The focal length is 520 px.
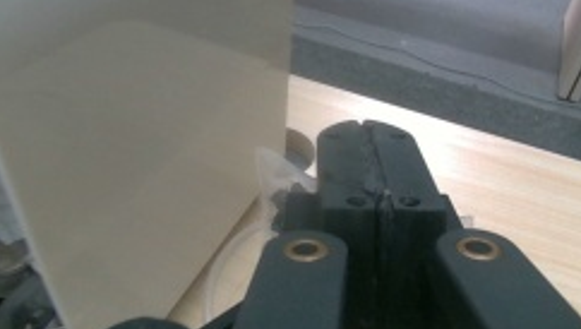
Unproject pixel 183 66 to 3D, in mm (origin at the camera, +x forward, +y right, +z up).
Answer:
(170, -35, 32)

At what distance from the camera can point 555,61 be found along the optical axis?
1628mm

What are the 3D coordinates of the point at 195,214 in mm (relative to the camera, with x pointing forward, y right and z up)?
(223, -40, -21)

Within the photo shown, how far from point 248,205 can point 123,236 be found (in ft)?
0.359

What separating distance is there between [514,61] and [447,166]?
1455 millimetres

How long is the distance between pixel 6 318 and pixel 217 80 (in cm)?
10.9

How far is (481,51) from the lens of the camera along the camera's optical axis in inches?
64.66

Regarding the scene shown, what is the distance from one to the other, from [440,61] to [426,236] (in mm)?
1602

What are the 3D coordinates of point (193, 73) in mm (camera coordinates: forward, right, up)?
(177, -33, 31)

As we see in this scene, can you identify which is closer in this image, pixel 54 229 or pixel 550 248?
pixel 54 229

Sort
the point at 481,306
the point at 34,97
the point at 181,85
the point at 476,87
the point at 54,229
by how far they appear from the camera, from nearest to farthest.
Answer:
the point at 481,306
the point at 34,97
the point at 54,229
the point at 181,85
the point at 476,87

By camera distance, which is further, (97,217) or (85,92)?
(97,217)

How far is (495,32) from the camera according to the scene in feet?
5.677

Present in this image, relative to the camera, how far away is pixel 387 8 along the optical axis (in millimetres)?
1806

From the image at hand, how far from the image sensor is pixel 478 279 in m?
0.066

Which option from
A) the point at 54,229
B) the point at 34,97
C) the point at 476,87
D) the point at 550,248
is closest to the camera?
the point at 34,97

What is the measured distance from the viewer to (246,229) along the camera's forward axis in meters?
0.295

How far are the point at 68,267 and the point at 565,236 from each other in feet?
0.879

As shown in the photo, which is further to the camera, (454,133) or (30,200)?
(454,133)

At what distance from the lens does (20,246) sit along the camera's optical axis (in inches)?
5.93

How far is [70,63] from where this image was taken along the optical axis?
4.88 inches

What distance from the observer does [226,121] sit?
216 mm

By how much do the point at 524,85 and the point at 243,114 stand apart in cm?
149.3
